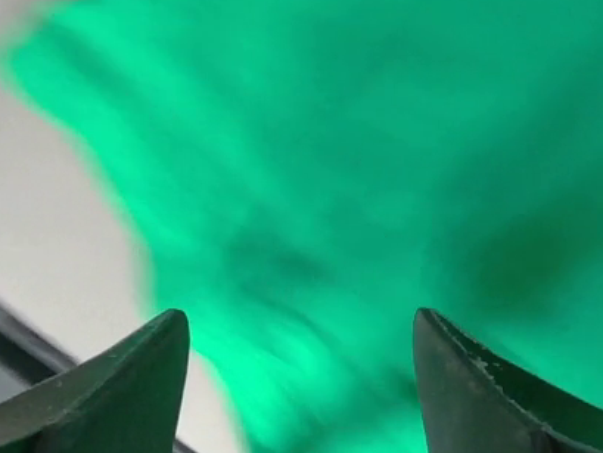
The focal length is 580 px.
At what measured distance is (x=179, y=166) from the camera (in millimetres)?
163

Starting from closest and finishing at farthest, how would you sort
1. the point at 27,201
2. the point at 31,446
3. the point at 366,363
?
the point at 31,446, the point at 366,363, the point at 27,201

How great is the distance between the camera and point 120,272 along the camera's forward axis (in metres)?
0.202

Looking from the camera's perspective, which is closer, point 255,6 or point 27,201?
point 255,6

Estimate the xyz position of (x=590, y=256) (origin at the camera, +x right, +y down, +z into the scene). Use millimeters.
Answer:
(69, 7, 135)

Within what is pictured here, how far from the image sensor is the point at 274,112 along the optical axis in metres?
0.144

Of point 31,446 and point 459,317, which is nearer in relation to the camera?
point 31,446

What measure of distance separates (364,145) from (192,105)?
46mm

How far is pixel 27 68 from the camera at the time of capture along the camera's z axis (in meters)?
0.164

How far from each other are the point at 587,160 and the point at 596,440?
0.074 meters

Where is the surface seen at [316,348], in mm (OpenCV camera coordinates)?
(5, 38, 180)

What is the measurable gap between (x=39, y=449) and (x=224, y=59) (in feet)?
0.327

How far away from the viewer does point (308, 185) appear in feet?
0.500

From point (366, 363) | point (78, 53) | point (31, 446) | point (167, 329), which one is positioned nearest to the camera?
point (31, 446)

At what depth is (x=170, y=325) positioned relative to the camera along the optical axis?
12.8 cm

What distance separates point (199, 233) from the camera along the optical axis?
17.6 cm

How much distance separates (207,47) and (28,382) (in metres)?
0.196

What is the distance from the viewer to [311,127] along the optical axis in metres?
0.143

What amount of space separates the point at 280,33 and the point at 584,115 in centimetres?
6.9

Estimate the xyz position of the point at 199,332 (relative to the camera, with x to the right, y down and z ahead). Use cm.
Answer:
(-3.5, 3.7, 20.0)

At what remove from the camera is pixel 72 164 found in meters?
0.183

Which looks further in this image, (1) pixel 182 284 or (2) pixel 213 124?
(1) pixel 182 284

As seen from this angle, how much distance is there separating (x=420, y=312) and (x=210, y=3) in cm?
8.8
